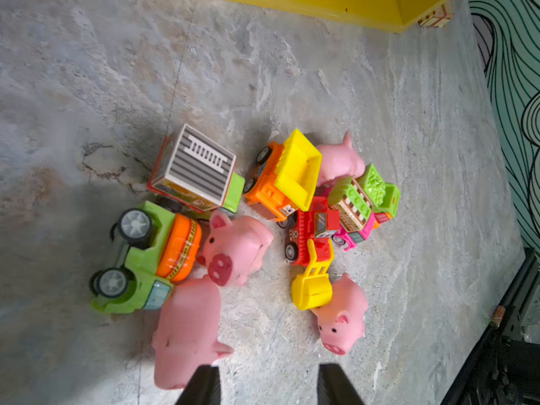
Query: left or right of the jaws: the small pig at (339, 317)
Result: right
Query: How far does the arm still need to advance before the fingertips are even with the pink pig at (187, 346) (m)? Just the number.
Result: 0.026
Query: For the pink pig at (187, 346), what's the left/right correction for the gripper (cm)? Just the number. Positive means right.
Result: -3.6
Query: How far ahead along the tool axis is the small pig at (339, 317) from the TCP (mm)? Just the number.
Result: 74
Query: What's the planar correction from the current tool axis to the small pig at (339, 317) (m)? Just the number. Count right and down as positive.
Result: (0.046, 0.049)
